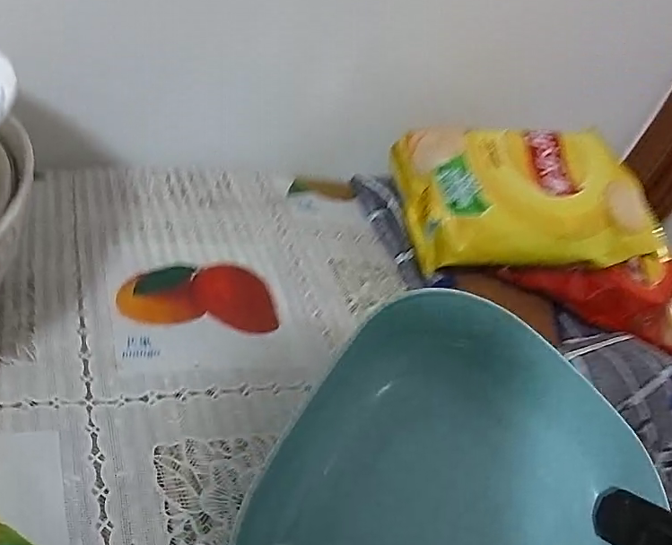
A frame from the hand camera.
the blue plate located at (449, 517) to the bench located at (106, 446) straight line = 133 mm
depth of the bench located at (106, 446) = 194 mm
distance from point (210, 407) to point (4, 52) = 235 mm
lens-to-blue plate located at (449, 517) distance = 148 mm
